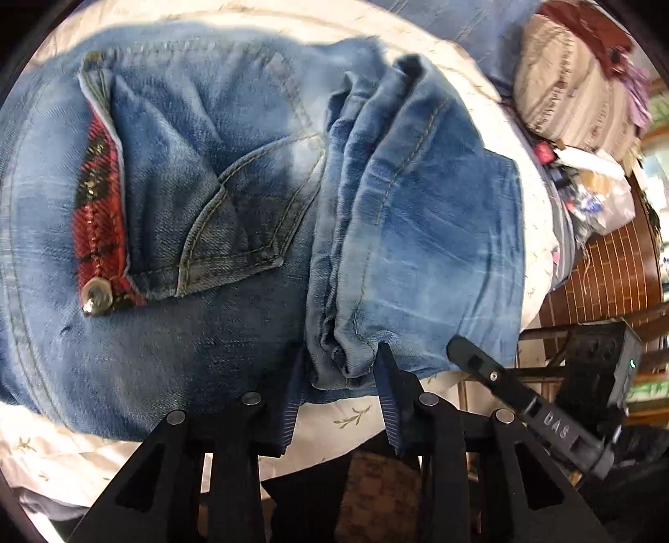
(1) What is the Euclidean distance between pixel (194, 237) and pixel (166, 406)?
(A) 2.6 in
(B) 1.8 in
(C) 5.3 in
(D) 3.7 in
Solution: A
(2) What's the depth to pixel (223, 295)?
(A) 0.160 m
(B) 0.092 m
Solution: B
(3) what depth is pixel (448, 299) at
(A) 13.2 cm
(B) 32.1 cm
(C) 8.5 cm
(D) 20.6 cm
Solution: A
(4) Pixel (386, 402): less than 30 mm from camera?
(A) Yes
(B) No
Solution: B
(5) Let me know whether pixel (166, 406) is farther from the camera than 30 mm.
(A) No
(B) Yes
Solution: B
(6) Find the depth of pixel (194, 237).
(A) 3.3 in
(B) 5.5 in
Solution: A
